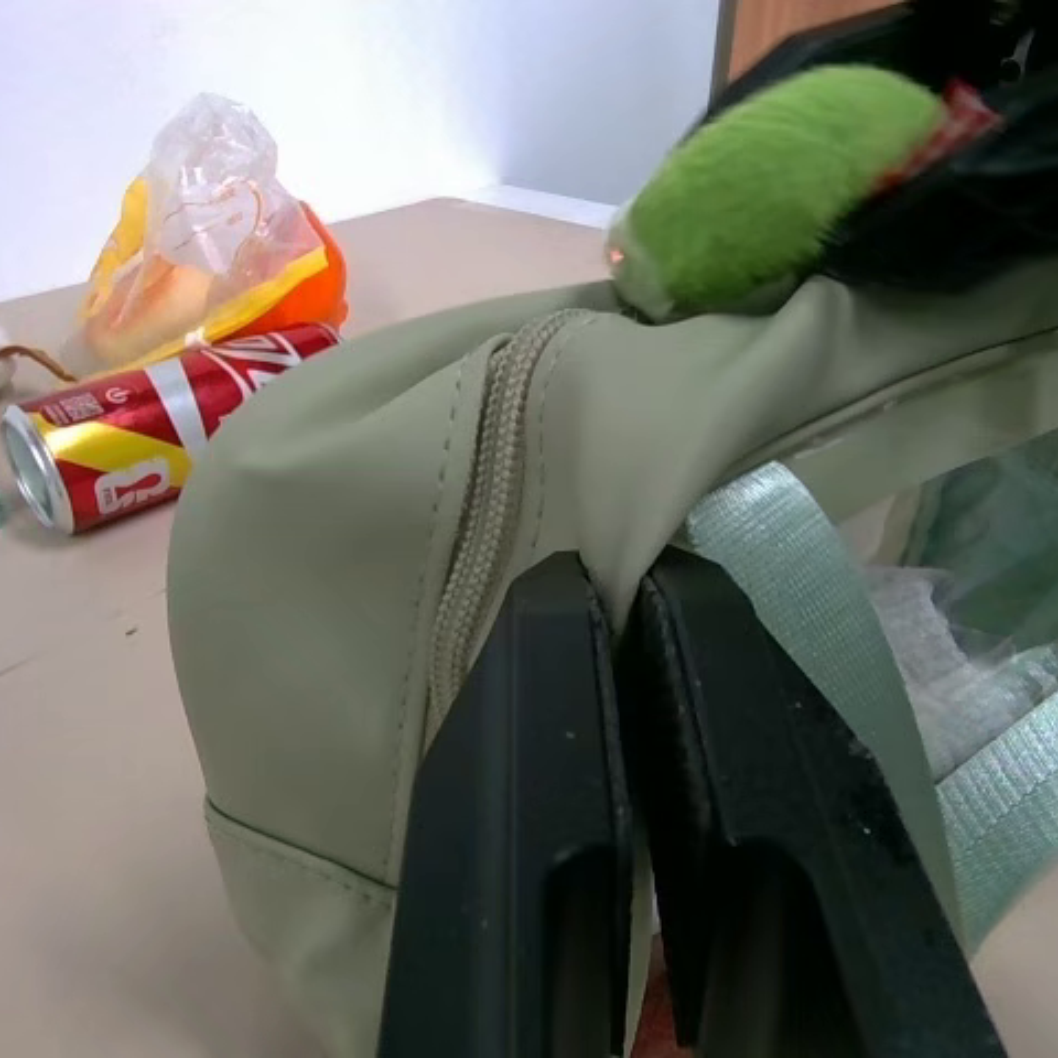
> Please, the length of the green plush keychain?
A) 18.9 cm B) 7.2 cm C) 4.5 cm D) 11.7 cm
C)
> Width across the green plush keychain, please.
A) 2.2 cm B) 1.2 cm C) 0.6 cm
A)
